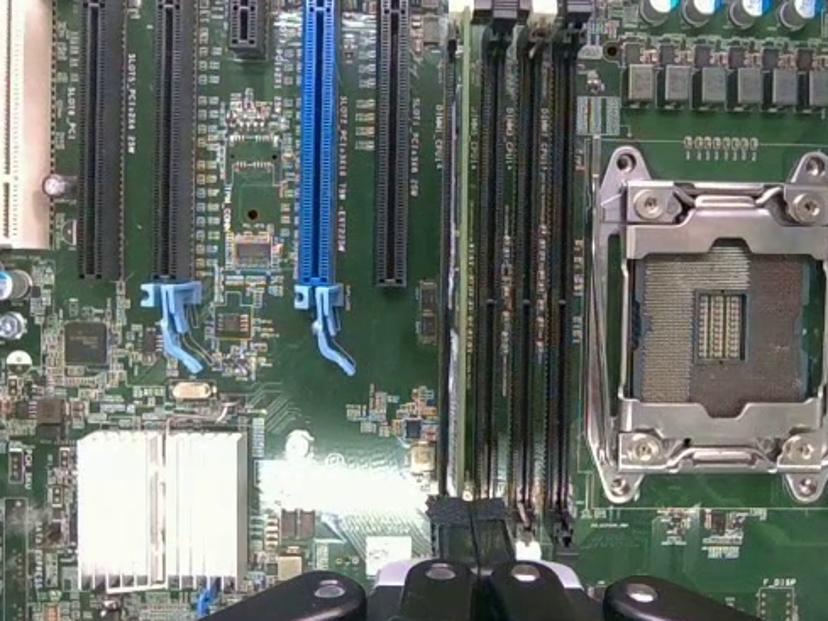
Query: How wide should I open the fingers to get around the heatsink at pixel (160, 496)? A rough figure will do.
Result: Looks like 2 inches.
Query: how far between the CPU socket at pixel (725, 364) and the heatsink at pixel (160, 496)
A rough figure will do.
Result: ~7 inches
